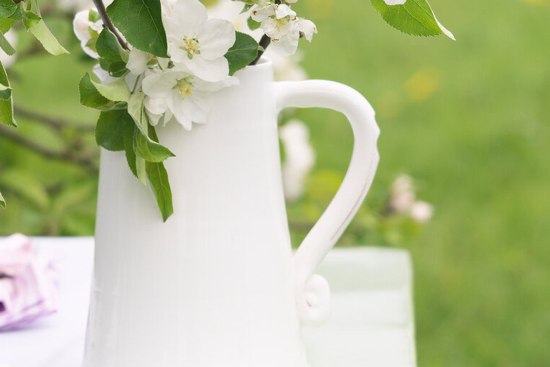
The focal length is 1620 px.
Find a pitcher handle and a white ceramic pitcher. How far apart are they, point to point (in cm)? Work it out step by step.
Pitcher handle: pixel (342, 197), depth ≈ 104.2 cm
White ceramic pitcher: pixel (217, 254), depth ≈ 99.9 cm
Gap across the image ≈ 8.9 cm
Depth gap = 104.2 - 99.9 = 4.3 cm
Total distance = √(gap across the image² + depth gap²) = √(8.9² + 4.3²) = 9.9 cm
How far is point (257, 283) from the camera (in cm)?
100.8
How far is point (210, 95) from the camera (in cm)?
99.2
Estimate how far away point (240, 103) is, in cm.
100.7
